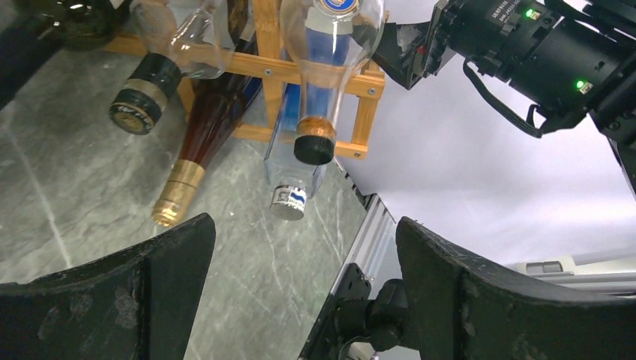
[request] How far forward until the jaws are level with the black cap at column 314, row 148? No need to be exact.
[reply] 7 centimetres
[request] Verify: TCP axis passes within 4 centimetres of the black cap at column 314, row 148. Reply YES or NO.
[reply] YES
